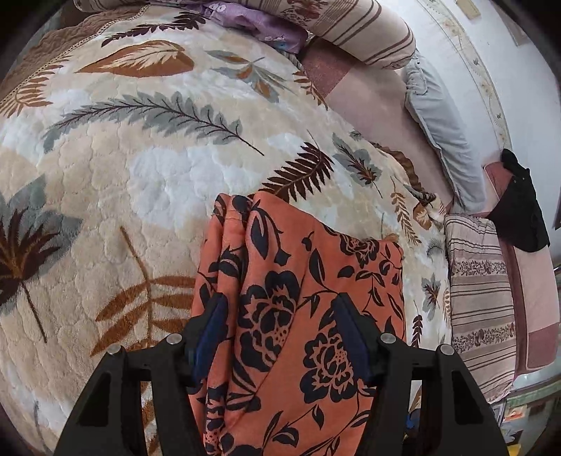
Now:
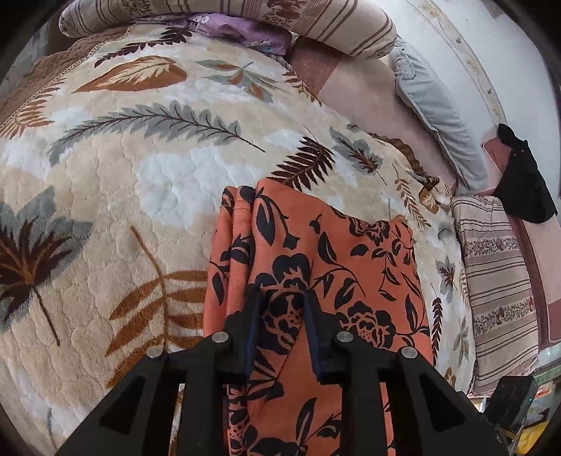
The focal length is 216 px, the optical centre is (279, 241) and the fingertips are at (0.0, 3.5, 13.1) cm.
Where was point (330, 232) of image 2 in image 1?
[321, 250]
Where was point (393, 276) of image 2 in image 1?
[378, 296]
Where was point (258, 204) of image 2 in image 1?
[253, 216]
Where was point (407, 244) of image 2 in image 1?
[396, 264]
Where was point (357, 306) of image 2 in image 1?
[338, 327]
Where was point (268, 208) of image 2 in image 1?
[263, 221]
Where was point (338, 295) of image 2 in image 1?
[325, 315]
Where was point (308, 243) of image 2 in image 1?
[298, 260]
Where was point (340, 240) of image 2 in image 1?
[330, 258]
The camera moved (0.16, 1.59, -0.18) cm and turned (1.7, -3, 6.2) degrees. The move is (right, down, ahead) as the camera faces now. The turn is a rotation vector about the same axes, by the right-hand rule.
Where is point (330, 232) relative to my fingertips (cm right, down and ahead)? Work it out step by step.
Match in image 1: (321, 250)
Lens distortion: small
With the camera's turn undone = (321, 250) rotated by (-1.7, 3, -6.2) degrees = (334, 251)
Shift in y = 251 - 232 = 19 px
Pixels from centre = 251 - 241 = 10 px
Depth = (focal length × move down - pixels from centre × move ahead) / shift = (216 × 1.59 - 10 × (-0.18)) / 19 = (343.44 - (-1.8)) / 19 = 345.24 / 19 = 18.2 cm
Right of the camera = (x - centre x) × depth / focal length = (330 - 279) × 18.2 / 216 = 4.3 cm
Down from the camera = (y - centre y) × depth / focal length = (232 - 241) × 18.2 / 216 = -0.8 cm
Offset = (right, down, depth) - fingertips = (4.3, -0.8, 18.2) - (0.0, 3.5, 13.1) = (4.3, -4.3, 5.1) cm
Is that point where the fingertips would close? no
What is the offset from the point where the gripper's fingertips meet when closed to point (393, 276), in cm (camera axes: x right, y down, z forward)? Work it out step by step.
Match in image 1: (378, 296)
Lens distortion: too large to triangulate
Depth by eye ≈ 19.5 cm
Right of the camera ≈ 11.5 cm
Down from the camera ≈ 3.5 cm
Offset = (right, down, depth) - fingertips = (11.5, 3.5, 19.5) - (0.0, 3.5, 13.1) = (11.5, 0.0, 6.4) cm
Is that point where the fingertips would close? no
